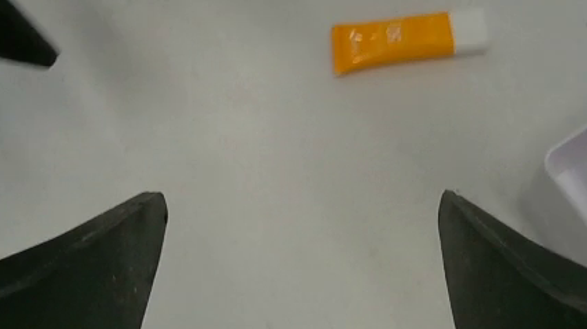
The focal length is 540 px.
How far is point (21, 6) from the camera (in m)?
0.472
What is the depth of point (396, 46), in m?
0.402
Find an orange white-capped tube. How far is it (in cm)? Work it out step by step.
Location: (456, 33)
Endpoints: (332, 50), (485, 27)
Size in pixels = √((485 - 332)² + (50 - 27)²) = 155 px
Physical size ≈ 11.6 cm
Distance = focal length × physical size / size in pixels = 540 × 11.6 / 155 = 40.4 cm
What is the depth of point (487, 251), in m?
0.108
